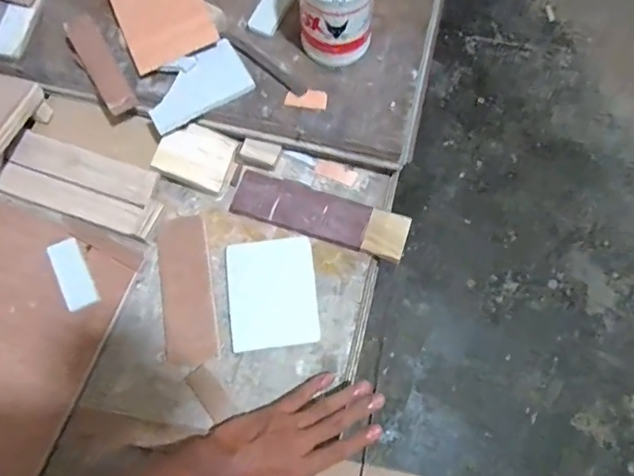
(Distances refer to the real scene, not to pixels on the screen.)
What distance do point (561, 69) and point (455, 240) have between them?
0.706 meters

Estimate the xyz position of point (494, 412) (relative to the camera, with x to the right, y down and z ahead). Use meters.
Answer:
(0.470, 0.459, 1.248)

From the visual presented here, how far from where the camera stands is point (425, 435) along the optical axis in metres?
1.236

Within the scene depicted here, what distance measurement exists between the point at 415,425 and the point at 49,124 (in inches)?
42.48

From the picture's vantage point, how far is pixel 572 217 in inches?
54.88

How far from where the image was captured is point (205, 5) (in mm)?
544

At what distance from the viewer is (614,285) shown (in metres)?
1.336

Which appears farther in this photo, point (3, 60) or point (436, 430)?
point (436, 430)

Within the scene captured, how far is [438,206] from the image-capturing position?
4.680ft

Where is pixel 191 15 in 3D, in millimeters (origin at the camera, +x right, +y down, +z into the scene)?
(-140, -248, 543)

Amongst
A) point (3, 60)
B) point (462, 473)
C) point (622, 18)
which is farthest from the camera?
point (622, 18)

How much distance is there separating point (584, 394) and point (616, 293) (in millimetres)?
301

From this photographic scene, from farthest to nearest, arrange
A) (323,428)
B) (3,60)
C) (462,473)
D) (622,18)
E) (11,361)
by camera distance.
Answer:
(622,18) → (462,473) → (3,60) → (11,361) → (323,428)

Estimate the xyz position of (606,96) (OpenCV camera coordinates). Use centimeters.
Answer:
(92.8, -45.4, 151.8)

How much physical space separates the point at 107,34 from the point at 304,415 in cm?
47.1

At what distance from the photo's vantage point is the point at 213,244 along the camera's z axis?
54.4 centimetres

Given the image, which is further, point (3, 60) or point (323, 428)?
point (3, 60)

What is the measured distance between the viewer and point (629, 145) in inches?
56.56

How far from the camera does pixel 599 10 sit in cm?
163.4

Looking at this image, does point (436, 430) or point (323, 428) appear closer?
point (323, 428)

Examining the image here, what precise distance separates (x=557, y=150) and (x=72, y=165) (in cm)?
136.4

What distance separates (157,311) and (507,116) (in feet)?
4.359

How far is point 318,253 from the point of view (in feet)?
1.772
